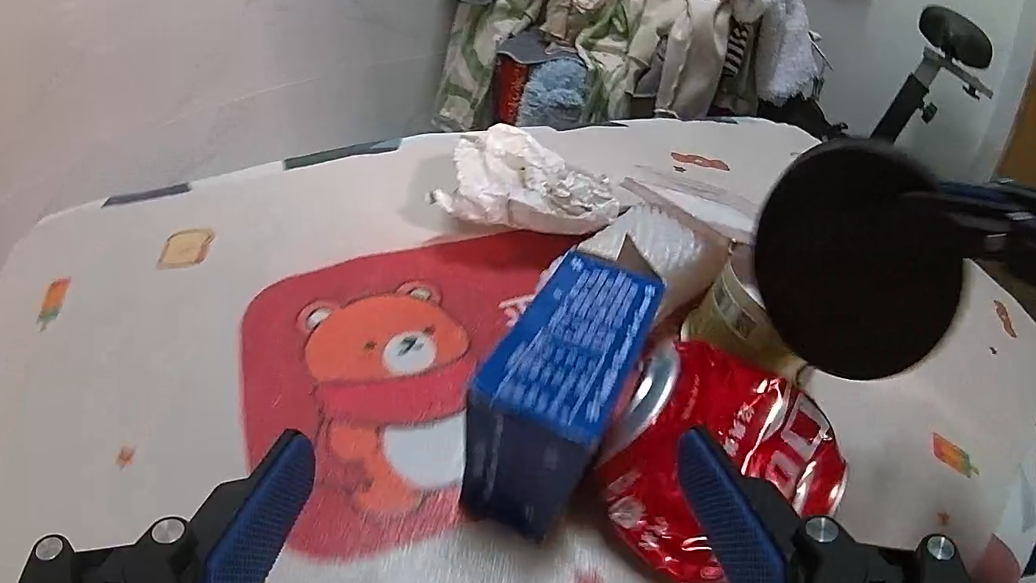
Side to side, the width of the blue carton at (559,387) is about 4.0 cm.
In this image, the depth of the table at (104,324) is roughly 23.3 cm.
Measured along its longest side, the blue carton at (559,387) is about 11.0 cm.
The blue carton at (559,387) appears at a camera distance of 13.4 cm.
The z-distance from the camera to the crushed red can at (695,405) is 17.0 cm.
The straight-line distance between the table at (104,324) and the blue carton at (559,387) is 28.2 cm.
